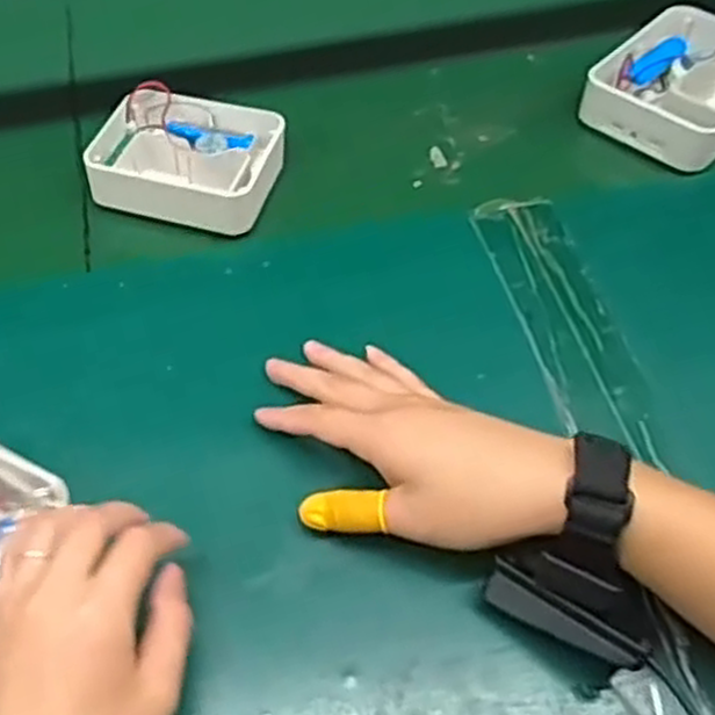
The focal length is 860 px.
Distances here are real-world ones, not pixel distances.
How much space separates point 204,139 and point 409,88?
20.0 cm

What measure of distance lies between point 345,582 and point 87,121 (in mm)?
423

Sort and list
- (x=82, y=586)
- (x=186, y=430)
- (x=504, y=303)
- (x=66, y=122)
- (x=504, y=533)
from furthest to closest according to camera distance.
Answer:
1. (x=66, y=122)
2. (x=504, y=303)
3. (x=186, y=430)
4. (x=504, y=533)
5. (x=82, y=586)

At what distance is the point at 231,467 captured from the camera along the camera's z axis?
49.7cm

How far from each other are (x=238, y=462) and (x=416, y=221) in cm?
22.4

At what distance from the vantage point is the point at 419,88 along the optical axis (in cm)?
71.7

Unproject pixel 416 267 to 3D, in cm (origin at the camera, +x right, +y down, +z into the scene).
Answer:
(3.5, -6.1, 58.6)

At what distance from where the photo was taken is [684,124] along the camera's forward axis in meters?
0.628

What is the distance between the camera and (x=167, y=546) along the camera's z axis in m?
0.410

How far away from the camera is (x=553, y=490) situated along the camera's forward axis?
0.423m

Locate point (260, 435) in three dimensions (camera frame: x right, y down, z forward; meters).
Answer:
(-0.058, 0.043, 0.504)

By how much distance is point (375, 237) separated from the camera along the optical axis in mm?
605

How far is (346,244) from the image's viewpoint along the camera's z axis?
0.600 meters

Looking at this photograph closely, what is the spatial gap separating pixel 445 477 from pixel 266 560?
0.106 metres

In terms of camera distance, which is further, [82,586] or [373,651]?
[373,651]

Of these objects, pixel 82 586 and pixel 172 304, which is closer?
pixel 82 586

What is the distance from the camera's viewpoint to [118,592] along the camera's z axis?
378mm

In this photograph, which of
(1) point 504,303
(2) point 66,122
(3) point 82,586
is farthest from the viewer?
(2) point 66,122

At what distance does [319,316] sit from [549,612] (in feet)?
0.688

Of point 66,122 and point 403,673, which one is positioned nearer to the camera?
point 403,673

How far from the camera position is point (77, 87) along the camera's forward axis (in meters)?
0.685

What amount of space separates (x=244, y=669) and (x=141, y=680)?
80 mm

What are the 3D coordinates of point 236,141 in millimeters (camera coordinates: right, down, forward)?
(-90, -161, 623)
